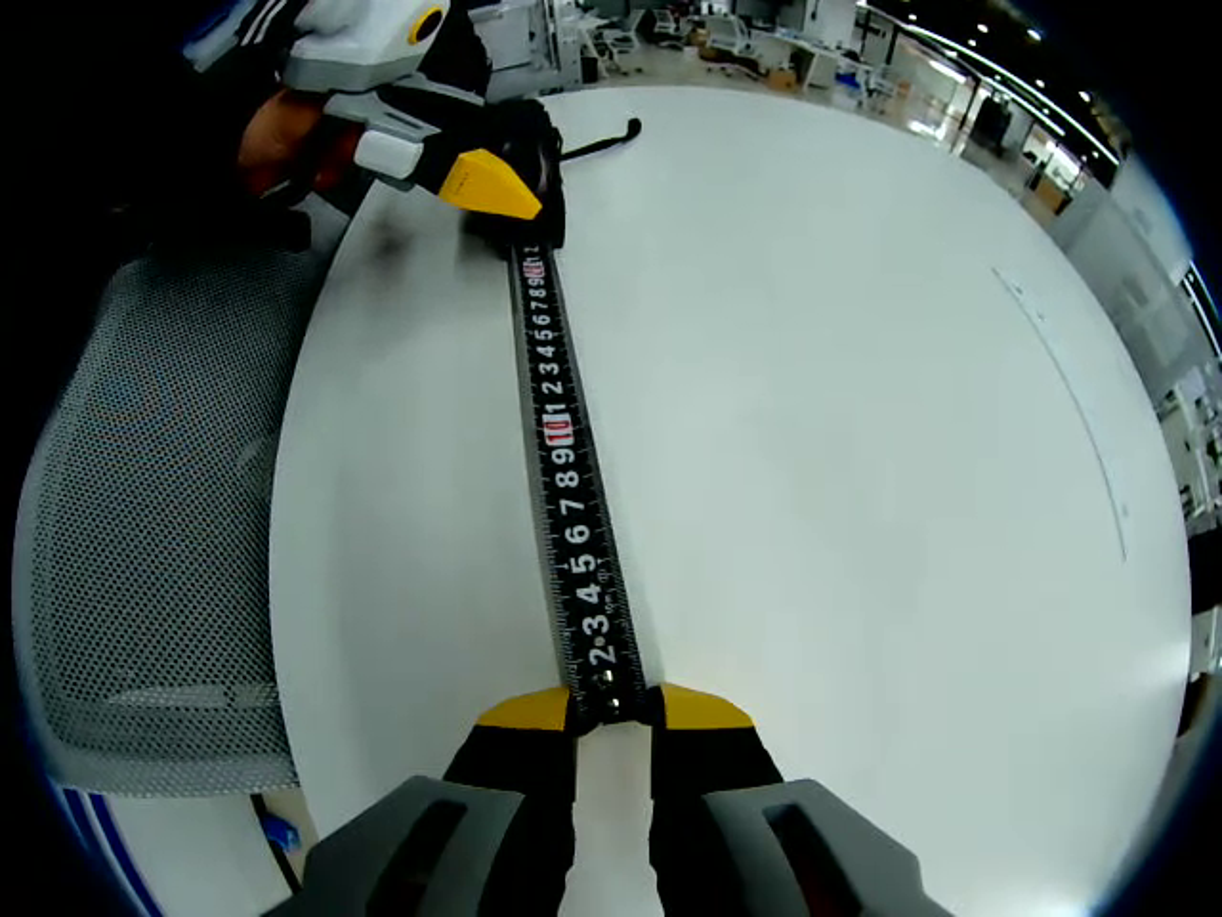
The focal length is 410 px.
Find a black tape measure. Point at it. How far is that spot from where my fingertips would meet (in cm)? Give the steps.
Where the fingertips would meet: pixel (627, 671), depth ≈ 12.5 cm
Black tape measure: pixel (592, 619), depth ≈ 11.3 cm
Forward = object depth − fingertip depth = 11.3 − 12.5 = -1.2 cm
Right of the fingertips ≈ -1.0 cm
Down from the fingertips ≈ -2.3 cm
Distance = √(forward² + right² + down²) = √((-1.2)² + (-1.0)² + (-2.3)²) = 2.8 cm
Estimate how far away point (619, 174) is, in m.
0.228
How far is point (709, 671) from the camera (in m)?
0.129
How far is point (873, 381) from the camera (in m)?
0.166
